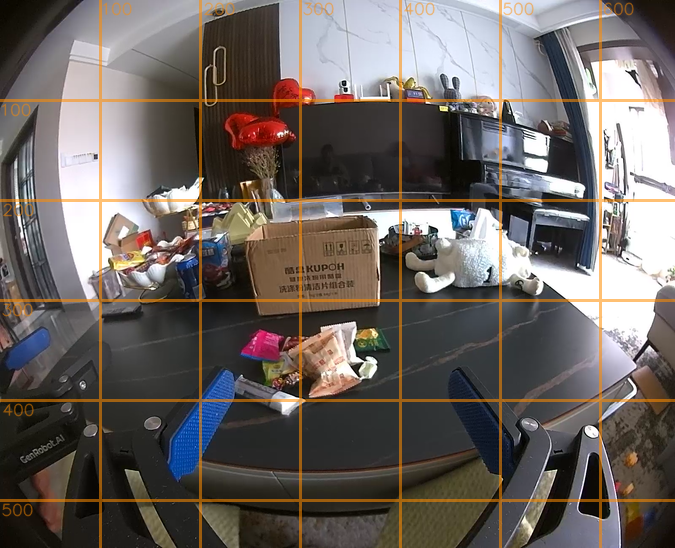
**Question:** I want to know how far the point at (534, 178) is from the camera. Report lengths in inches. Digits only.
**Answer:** 52.4

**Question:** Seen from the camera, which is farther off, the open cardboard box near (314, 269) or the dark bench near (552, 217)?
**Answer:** dark bench

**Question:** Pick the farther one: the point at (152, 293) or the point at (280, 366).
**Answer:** point at (152, 293)

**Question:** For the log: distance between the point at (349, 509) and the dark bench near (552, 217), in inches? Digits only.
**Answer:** 79.7

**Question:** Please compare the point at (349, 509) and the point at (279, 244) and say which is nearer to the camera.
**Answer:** point at (349, 509)

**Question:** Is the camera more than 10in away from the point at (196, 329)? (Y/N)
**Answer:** Y

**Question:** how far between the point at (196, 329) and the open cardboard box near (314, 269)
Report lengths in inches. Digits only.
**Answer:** 10.6

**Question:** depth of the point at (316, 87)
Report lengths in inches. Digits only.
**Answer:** 59.0

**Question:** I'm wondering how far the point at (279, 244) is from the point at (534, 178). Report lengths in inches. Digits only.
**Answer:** 73.5

